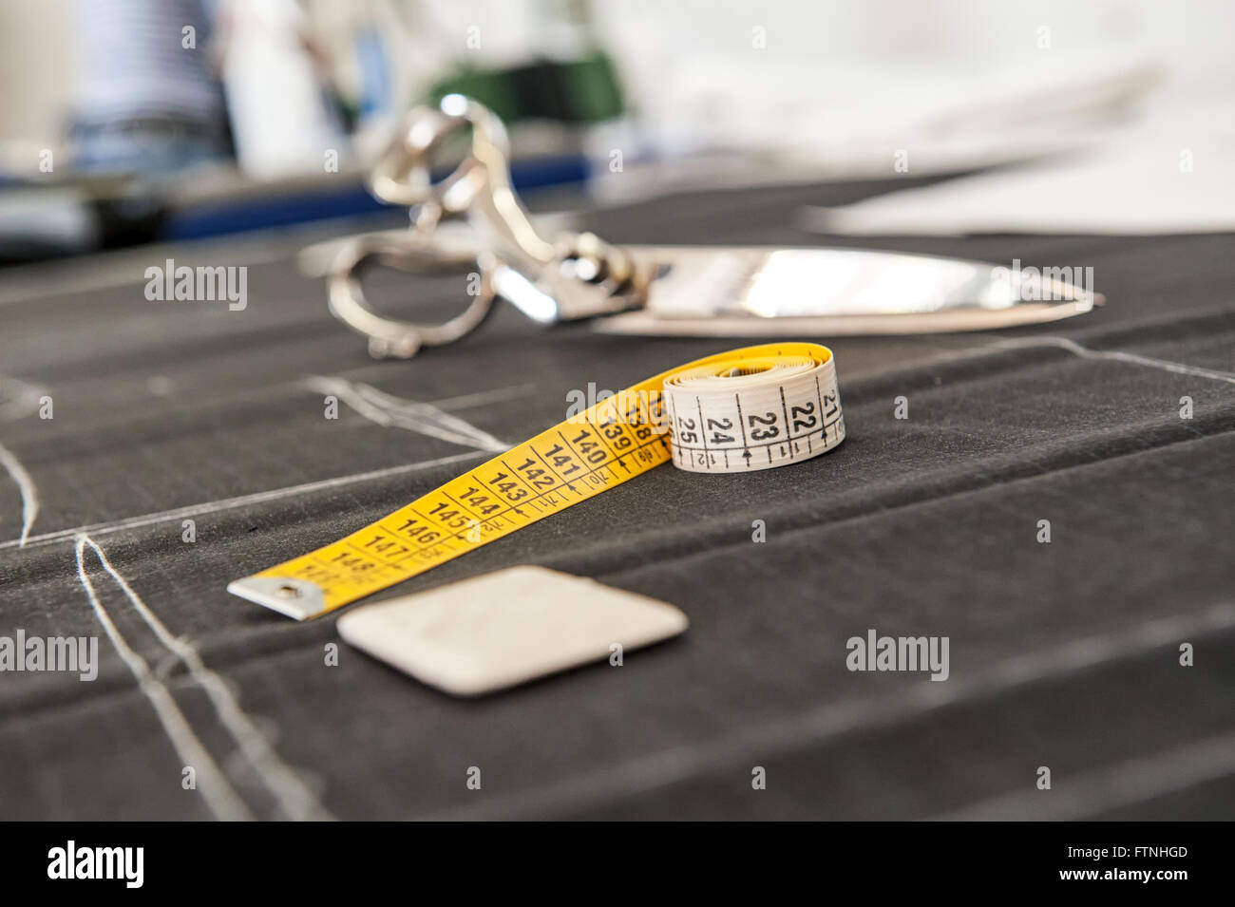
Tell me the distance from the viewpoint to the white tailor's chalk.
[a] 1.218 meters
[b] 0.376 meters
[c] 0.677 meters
[b]
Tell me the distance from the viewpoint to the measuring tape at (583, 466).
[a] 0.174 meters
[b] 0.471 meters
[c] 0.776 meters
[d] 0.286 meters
[b]
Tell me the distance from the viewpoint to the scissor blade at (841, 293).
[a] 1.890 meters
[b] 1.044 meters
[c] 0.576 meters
[c]
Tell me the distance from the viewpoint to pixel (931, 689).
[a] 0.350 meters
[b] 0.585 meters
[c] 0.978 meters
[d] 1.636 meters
[a]
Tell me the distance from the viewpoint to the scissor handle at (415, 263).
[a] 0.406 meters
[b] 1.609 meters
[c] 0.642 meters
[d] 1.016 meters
[c]
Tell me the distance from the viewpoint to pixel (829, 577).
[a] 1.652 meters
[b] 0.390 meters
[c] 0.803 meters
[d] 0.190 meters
[b]
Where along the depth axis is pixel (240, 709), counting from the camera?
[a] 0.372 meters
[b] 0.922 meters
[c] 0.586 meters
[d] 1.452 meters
[a]
